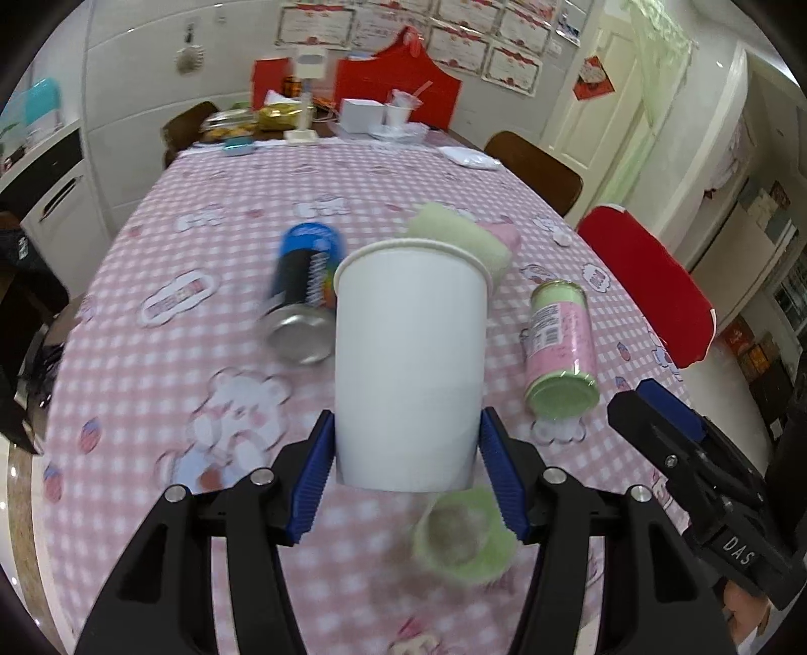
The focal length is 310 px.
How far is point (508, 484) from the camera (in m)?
0.079
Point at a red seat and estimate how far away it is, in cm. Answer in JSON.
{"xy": [671, 301], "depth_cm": 51.4}
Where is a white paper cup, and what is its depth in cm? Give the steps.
Pixel: (413, 299)
Endpoints: (335, 365), (484, 365)
Size in the image = 484 - 335 = 149 px
Physical size: about 5.5 cm
Distance = focal length * physical size / size in the image = 310 * 5.5 / 149 = 11.4 cm
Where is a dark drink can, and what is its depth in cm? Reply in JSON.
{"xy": [298, 319], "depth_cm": 19.7}
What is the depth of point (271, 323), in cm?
19.8
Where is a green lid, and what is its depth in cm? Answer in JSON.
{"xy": [559, 394], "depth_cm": 22.8}
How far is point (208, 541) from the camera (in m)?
0.061
